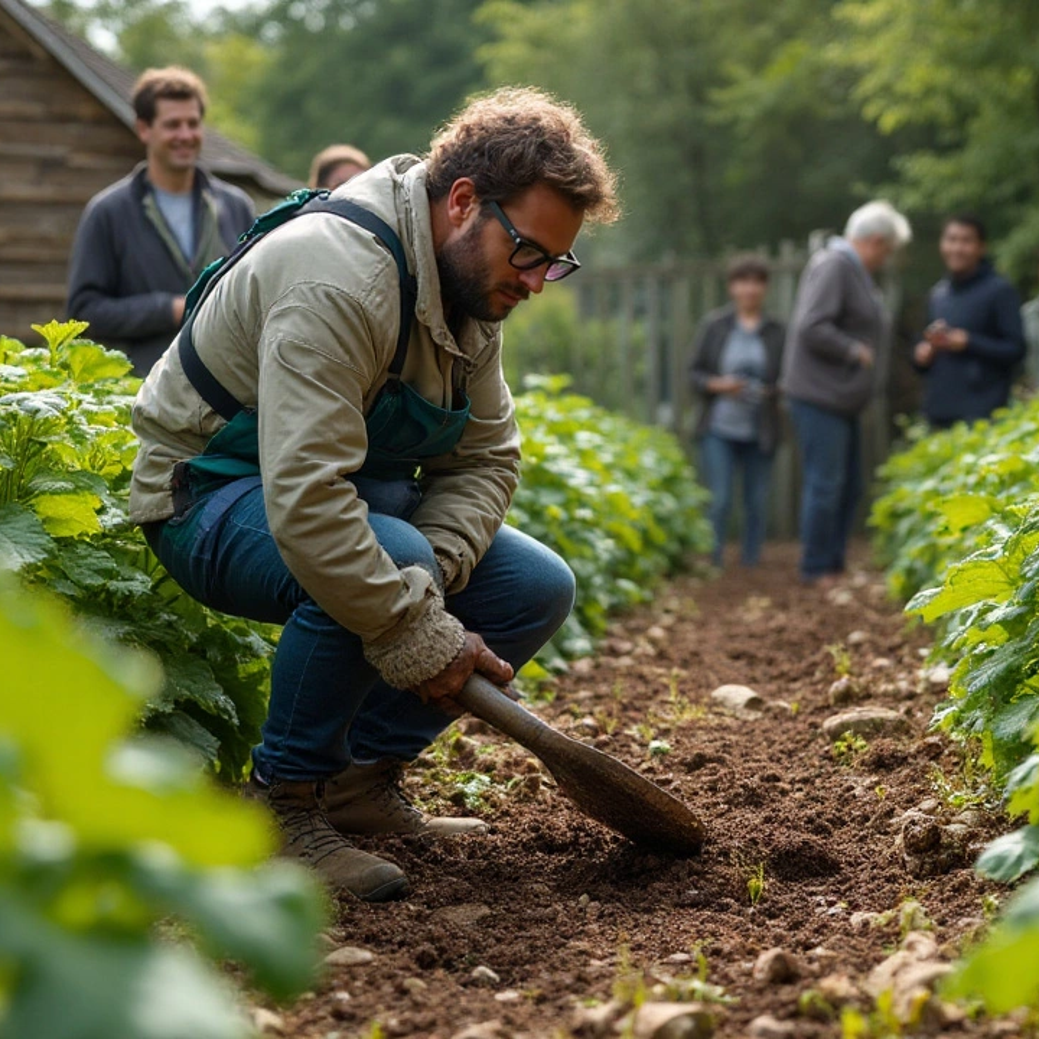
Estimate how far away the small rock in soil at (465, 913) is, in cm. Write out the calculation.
Opposite edges: (432, 915), (490, 915)
Real span ≈ 11.2 cm
Apparent span = 490 − 432 = 58 px
Focal length ≈ 1680 px
Depth = focal length × real span / apparent span = 1680 × 11.2 / 58 = 324.4 cm
